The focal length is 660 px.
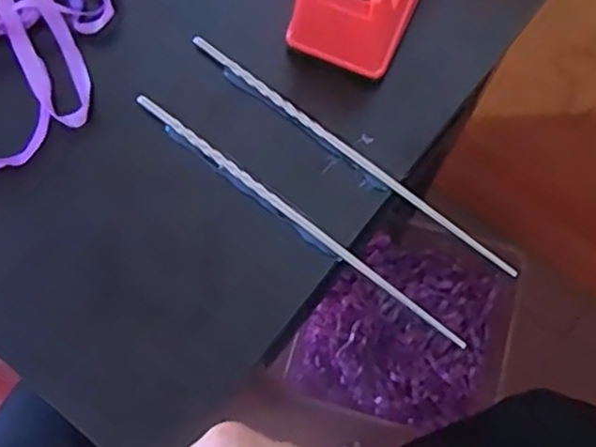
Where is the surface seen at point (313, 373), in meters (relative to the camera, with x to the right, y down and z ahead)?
(0.025, 0.235, 1.039)

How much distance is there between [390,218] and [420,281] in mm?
112

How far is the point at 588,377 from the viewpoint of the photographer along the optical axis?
1.057 metres

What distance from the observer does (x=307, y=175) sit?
1.206ft

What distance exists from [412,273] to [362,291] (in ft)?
0.280

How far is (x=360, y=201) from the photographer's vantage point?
36.4 centimetres

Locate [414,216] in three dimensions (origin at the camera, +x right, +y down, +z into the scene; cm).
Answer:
(18.5, -1.1, 105.3)

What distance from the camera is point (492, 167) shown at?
0.911 metres

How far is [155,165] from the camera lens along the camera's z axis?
0.374 m

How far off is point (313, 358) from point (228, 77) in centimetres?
72.3

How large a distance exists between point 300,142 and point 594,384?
885 mm

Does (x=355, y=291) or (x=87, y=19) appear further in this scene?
(x=355, y=291)

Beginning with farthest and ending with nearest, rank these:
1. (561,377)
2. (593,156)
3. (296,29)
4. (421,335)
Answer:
(561,377) > (421,335) > (593,156) > (296,29)

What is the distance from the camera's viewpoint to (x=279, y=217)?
35.9 centimetres

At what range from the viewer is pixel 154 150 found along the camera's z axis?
0.375m

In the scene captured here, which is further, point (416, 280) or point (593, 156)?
point (416, 280)

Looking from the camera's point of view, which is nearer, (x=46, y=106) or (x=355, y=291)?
(x=46, y=106)

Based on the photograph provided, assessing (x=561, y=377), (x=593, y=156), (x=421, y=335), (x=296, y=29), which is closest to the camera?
(x=296, y=29)

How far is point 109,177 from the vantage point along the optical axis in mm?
385

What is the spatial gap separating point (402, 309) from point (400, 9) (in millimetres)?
683

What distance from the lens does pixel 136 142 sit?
1.248 ft

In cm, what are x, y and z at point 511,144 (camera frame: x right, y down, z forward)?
(27.9, -10.4, 86.4)
